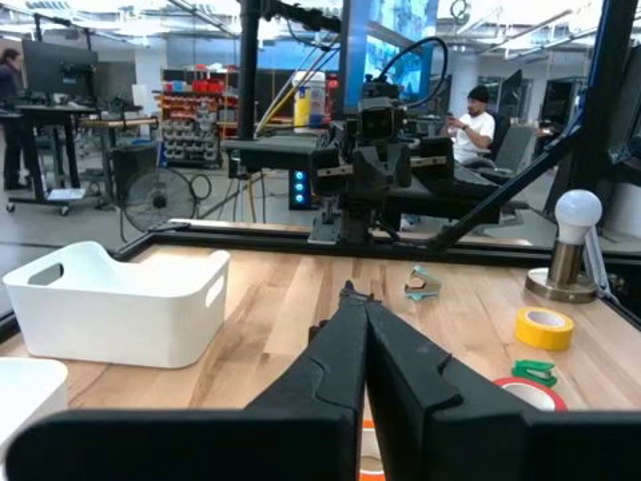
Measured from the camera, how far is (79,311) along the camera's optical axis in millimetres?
435

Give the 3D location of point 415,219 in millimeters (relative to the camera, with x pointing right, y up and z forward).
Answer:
(241, 52, 1094)

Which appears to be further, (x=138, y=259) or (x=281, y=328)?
(x=138, y=259)

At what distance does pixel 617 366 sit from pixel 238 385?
43.1 centimetres

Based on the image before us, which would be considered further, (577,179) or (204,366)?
(577,179)

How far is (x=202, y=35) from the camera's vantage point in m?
4.433

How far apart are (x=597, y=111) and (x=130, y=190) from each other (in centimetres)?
342.5

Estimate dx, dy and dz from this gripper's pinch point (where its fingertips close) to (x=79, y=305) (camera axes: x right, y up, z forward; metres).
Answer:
(-0.253, -0.045, 0.323)

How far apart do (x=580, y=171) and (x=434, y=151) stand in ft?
1.325

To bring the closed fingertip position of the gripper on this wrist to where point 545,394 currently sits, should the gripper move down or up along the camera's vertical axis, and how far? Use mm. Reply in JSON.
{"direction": "down", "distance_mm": 117}

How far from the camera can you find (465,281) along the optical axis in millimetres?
711

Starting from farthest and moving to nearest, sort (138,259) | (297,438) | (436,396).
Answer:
(138,259), (436,396), (297,438)

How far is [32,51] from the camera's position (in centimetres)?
342.5

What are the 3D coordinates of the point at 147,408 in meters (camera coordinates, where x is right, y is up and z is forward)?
(-0.155, -0.150, 0.385)

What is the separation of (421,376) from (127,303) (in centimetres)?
41.6

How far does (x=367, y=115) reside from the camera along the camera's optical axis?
0.532m

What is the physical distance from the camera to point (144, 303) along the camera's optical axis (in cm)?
42.3

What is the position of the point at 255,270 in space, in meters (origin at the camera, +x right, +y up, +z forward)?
(-0.106, -0.049, 0.707)

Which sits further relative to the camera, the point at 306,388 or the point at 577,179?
the point at 577,179

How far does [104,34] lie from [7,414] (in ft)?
16.628

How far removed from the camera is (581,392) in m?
0.444

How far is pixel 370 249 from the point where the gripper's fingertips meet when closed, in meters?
0.696

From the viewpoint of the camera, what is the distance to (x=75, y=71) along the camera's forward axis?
3611 mm

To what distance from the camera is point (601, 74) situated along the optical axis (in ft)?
2.381

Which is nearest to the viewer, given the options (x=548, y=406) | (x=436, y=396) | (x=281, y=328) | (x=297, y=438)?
(x=297, y=438)

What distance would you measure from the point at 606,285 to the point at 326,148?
516mm

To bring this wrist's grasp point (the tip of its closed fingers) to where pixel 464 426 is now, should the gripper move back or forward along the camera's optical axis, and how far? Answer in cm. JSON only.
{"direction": "back", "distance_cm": 6.1}
